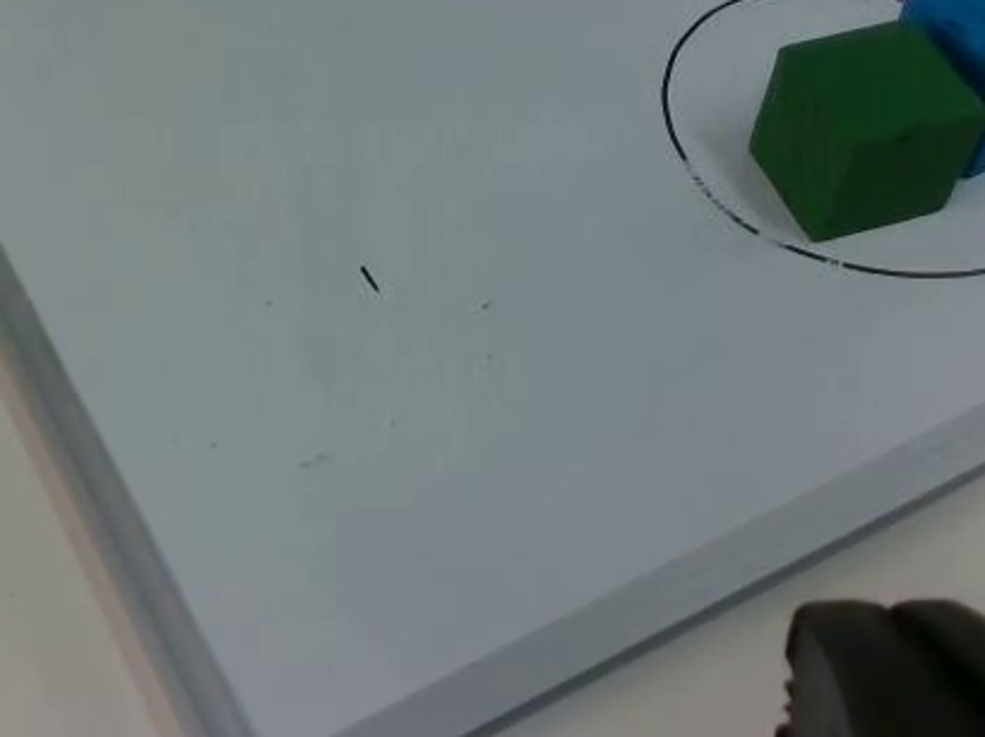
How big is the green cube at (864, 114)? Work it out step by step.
Actual span ≈ 6.6 cm
Endpoints: (845, 34), (891, 221)
Apparent span = √((891 - 845)² + (221 - 34)²) = 193 px
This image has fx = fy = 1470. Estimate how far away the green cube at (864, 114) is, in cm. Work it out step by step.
Depth = focal length · actual span / apparent span = 1470 · 6.6 / 193 = 50.3 cm
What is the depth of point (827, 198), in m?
0.499
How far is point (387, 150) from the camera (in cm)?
55.0
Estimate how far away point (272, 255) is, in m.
0.517
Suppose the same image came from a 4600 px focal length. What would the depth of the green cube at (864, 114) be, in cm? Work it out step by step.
Depth = focal length · actual span / apparent span = 4600 · 6.6 / 193 = 157.3 cm
